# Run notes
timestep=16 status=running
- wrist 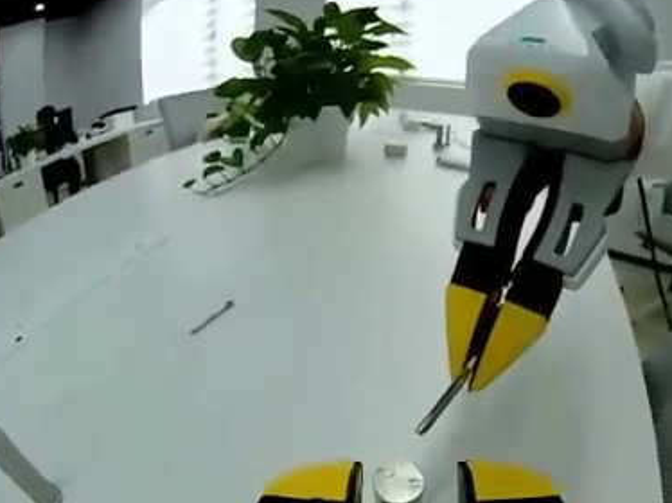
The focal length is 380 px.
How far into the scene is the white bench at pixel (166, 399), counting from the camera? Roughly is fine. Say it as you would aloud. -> Twenty-five centimetres
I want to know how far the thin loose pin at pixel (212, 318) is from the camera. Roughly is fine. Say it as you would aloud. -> Thirty-three centimetres
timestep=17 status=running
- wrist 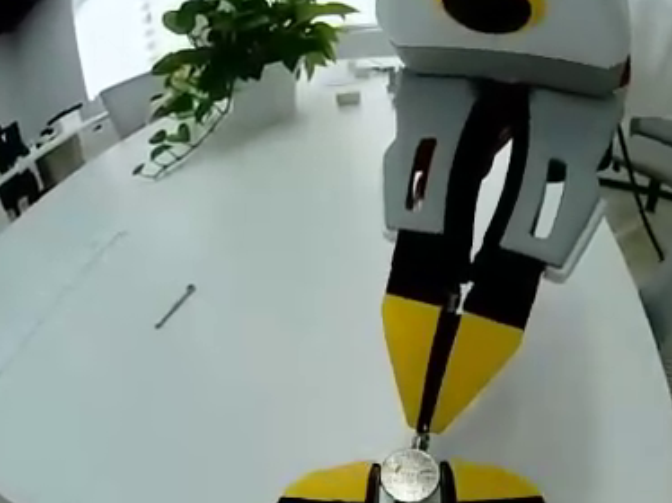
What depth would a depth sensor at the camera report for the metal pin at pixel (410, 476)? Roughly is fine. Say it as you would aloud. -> Ten centimetres
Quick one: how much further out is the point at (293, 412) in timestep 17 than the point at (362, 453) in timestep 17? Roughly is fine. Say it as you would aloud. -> Three centimetres
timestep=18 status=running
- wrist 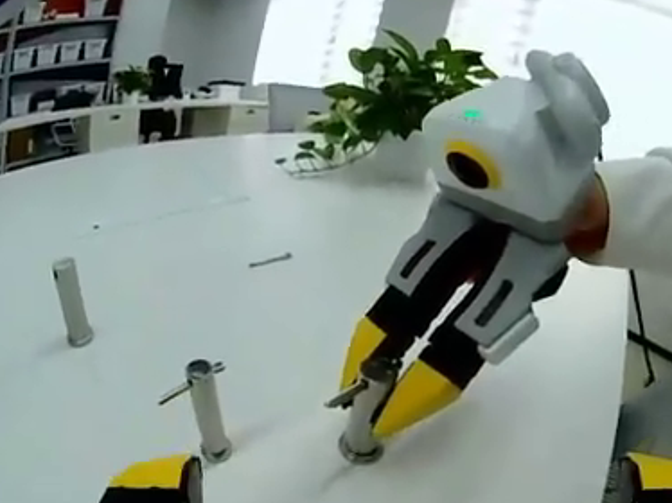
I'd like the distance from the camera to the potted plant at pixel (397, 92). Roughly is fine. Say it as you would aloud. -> Seventy-eight centimetres
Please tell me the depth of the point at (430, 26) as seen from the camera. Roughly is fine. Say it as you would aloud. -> Two hundred forty-five centimetres
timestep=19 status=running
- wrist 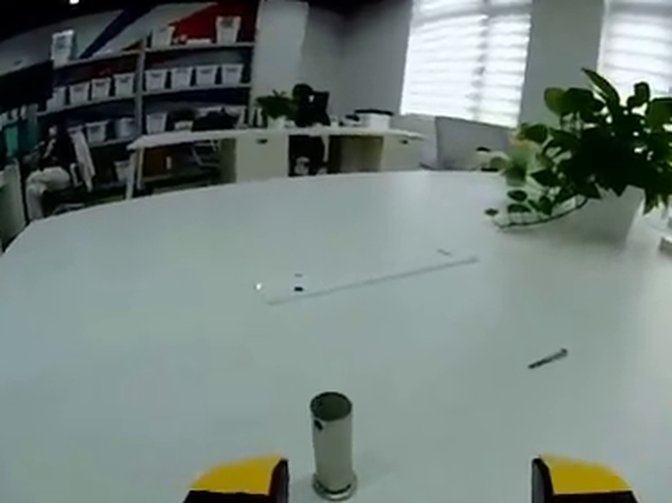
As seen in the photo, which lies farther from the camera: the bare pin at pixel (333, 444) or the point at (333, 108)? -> The point at (333, 108)
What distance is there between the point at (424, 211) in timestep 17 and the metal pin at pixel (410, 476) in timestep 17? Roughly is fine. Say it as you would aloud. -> Nine centimetres
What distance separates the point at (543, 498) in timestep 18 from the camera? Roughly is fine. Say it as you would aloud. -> Seventeen centimetres
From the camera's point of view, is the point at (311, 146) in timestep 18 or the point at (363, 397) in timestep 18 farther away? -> The point at (311, 146) in timestep 18
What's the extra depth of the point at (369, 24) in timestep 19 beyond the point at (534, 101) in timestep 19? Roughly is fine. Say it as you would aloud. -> Two hundred nine centimetres
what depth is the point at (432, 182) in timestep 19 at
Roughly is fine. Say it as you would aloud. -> One hundred one centimetres
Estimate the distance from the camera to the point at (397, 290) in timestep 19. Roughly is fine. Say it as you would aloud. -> Forty-one centimetres
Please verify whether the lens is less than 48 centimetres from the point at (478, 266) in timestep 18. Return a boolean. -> True
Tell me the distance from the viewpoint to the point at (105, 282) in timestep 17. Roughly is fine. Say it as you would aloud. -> Thirty-six centimetres
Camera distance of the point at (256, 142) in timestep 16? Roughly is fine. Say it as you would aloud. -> Seventy centimetres
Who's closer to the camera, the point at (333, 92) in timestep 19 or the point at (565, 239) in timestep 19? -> The point at (565, 239) in timestep 19
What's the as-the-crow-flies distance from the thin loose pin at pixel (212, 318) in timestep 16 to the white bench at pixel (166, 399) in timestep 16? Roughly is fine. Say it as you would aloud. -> Ten centimetres
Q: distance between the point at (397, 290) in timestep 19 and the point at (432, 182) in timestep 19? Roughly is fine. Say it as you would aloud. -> Sixty-seven centimetres
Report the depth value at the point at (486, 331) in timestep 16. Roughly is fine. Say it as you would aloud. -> Seventeen centimetres
